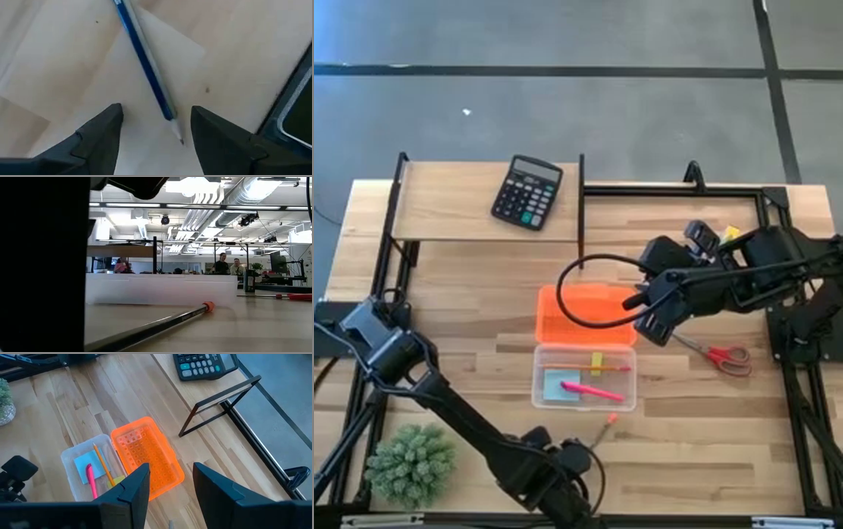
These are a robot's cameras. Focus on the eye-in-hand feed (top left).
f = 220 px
> Is the blue pencil near (137,49) sitting left or right of the fingertips?
left
> The blue pencil near (137,49) — how far ahead of the fingertips along the approach axis, in mm?
6
> tell me up or down in the wrist image to point at the blue pencil near (137,49)
up
